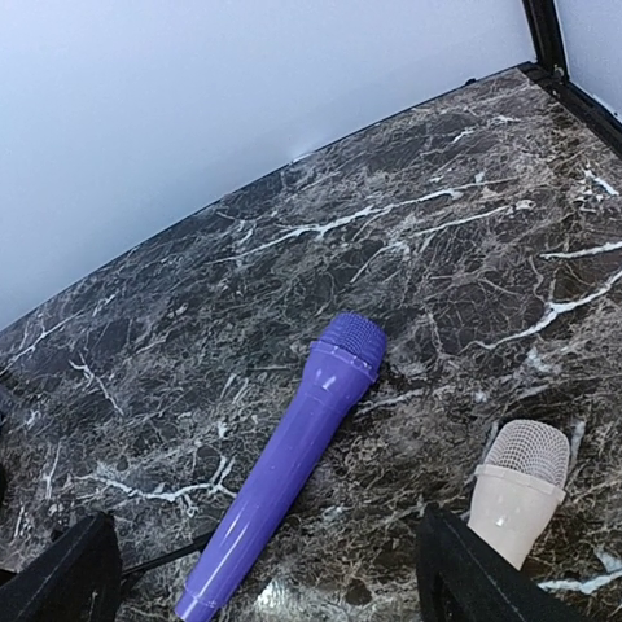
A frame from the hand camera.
Would it be accurate to say the beige microphone at pixel (521,476) is farther from the camera than the purple microphone at pixel (346,357)?
Answer:
No.
If the image is covered over from the bottom upward, is the beige microphone at pixel (521,476) hidden before the purple microphone at pixel (346,357)?
Answer:
Yes.
To check whether a tray fits between them, you run a ruler from the beige microphone at pixel (521,476) toward the purple microphone at pixel (346,357). Which way in the picture does it point, right or left?
Answer:
Left.
Which way would a fan aimed from the purple microphone at pixel (346,357) at the beige microphone at pixel (521,476) push the air, right or left as seen by the camera?
Answer:
Right.
Raising the minimum range of a depth filter until one of the purple microphone at pixel (346,357) or the beige microphone at pixel (521,476) is dropped, which goes first?
Answer:
The beige microphone.
